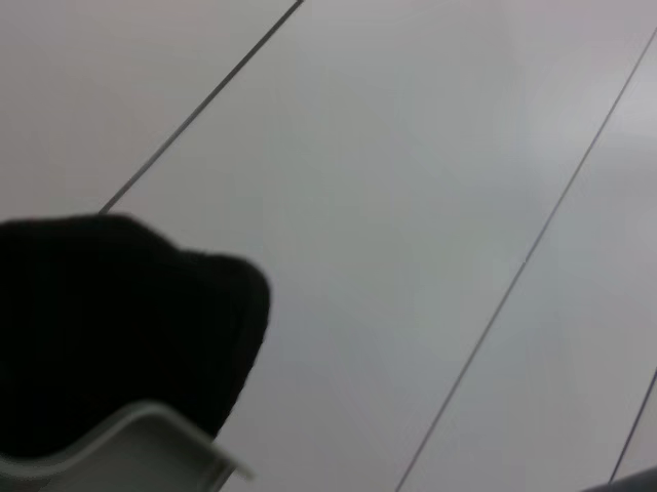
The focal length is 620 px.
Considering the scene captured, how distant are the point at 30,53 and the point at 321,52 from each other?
0.209m

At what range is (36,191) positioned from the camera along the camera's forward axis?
384 mm

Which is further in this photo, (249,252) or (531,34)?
(531,34)

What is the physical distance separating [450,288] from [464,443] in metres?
0.163

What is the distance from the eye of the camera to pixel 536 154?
2.101 feet

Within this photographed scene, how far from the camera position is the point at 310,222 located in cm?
49.0

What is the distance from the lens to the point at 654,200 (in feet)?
2.629

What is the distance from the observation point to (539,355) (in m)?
0.679

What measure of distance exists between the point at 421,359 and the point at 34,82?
0.387 meters

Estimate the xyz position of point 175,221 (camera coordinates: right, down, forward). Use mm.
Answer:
(-100, -18, 428)

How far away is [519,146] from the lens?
2.044ft

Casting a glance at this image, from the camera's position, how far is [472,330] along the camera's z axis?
613 millimetres

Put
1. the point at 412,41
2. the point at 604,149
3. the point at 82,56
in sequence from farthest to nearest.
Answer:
the point at 604,149
the point at 412,41
the point at 82,56

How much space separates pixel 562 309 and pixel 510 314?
86mm

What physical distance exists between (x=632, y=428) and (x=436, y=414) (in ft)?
1.208

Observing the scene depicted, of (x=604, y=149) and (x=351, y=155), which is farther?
(x=604, y=149)

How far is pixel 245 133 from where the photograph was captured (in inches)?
18.03

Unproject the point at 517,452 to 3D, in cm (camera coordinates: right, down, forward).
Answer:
(21.0, 21.8, 67.4)

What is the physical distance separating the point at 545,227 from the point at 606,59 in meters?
0.209

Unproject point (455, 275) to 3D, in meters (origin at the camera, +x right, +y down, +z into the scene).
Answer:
(0.126, 0.025, 0.588)

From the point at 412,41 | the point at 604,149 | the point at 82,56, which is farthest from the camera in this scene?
the point at 604,149

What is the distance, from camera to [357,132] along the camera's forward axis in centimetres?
51.0

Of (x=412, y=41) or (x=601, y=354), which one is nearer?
(x=412, y=41)
